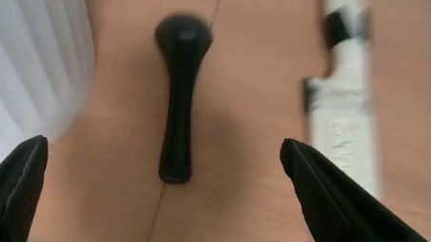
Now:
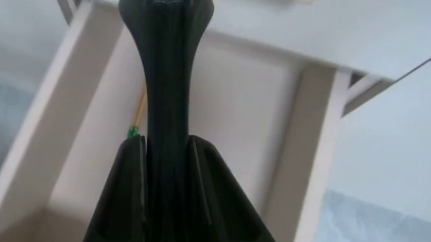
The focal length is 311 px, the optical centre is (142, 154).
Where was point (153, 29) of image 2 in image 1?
moved
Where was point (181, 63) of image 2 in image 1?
moved
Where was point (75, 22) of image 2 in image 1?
out of view
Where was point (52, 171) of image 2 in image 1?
out of view
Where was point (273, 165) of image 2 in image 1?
out of view
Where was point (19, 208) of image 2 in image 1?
out of view
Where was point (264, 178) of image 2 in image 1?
out of view
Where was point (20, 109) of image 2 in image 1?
out of view
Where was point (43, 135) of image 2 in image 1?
out of view
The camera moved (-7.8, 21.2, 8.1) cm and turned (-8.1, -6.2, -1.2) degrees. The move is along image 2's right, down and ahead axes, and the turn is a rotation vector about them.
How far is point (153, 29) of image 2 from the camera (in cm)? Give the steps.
Match in image 1: it moved, so can't triangulate
Estimated depth ≈ 12.4 cm
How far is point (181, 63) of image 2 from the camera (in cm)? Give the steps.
Match in image 1: it moved, so can't triangulate
Estimated depth ≈ 12.4 cm
